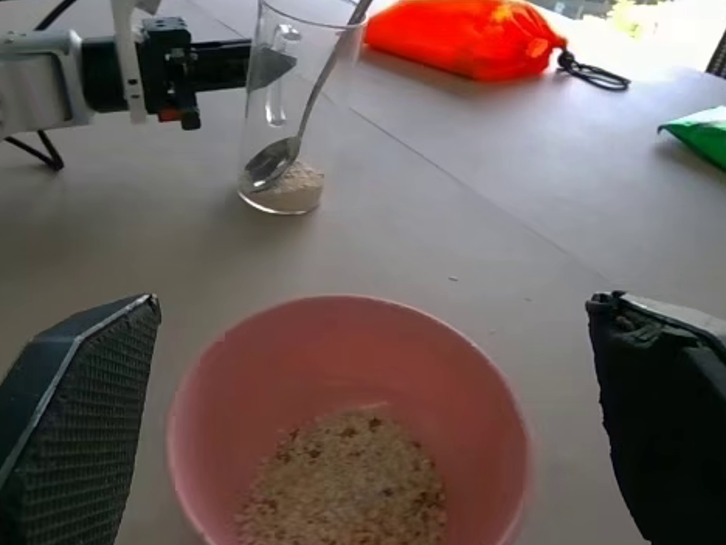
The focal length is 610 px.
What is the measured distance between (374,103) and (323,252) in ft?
0.724

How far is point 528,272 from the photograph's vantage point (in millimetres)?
392

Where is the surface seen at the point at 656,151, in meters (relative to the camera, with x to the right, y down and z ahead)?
(0.249, -0.103, 0.540)

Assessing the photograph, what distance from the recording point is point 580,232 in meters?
0.432

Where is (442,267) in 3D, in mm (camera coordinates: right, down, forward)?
(49, -3, 389)

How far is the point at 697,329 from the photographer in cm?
7.8

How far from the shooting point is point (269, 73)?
1.180 ft

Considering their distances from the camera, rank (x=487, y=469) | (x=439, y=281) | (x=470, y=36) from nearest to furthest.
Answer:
(x=487, y=469)
(x=439, y=281)
(x=470, y=36)

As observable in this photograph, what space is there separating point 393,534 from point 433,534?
0.052 ft

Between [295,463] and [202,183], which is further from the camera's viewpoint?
[202,183]

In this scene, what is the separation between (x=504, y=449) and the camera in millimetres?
241

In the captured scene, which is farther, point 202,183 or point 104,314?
point 202,183

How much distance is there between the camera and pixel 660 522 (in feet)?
0.261

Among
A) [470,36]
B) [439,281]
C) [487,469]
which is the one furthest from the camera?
[470,36]

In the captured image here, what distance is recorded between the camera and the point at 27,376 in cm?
6.7

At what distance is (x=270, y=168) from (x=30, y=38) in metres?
0.163

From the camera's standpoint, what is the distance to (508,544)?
205mm

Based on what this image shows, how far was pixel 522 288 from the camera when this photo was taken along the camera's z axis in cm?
37.9

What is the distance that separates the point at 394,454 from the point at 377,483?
17mm

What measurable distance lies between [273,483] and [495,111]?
0.424 metres

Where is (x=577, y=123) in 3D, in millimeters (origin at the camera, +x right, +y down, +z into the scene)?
(193, -134, 568)

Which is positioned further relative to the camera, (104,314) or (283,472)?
(283,472)

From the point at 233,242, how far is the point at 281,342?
0.136m
